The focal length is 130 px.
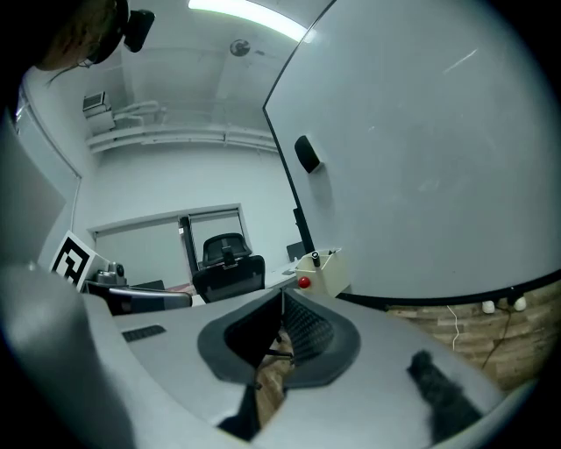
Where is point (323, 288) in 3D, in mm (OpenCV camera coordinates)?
(97, 152, 288)

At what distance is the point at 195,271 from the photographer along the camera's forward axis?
151.4 centimetres

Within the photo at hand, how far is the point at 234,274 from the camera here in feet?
2.816

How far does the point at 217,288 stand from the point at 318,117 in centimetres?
104.0

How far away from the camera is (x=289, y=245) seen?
1938 millimetres

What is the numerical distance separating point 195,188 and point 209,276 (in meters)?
1.407

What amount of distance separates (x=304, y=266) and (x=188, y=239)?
5.852ft

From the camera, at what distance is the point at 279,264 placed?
198.7 centimetres

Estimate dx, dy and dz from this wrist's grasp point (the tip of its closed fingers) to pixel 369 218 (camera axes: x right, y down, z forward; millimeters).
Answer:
(199, -67, 157)

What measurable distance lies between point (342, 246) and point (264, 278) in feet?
2.665

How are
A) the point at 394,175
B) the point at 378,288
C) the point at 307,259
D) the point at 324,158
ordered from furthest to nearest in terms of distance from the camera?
the point at 307,259 > the point at 324,158 > the point at 378,288 > the point at 394,175

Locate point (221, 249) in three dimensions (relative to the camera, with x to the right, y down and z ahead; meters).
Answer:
(-0.396, 0.158, 0.802)

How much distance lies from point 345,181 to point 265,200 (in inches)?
75.65

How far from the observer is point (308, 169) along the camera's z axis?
1.181 feet

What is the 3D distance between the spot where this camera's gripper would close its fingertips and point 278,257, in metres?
1.959

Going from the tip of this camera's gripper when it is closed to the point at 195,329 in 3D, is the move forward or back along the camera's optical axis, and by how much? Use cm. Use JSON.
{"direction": "back", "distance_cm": 6.4}

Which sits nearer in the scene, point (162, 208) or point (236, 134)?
point (162, 208)

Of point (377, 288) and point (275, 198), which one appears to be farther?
point (275, 198)

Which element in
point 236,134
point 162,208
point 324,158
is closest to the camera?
point 324,158

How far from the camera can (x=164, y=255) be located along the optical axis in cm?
136.0

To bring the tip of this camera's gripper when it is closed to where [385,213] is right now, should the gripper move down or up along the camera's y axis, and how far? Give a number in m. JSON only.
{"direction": "up", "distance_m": 0.076}

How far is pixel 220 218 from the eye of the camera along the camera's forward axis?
6.030ft

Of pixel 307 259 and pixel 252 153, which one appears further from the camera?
pixel 252 153

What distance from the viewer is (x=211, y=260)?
0.799 m

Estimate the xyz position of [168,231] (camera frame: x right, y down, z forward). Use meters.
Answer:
(-1.522, 0.081, 1.447)

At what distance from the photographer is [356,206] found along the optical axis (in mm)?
286

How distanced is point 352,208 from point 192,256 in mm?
1913
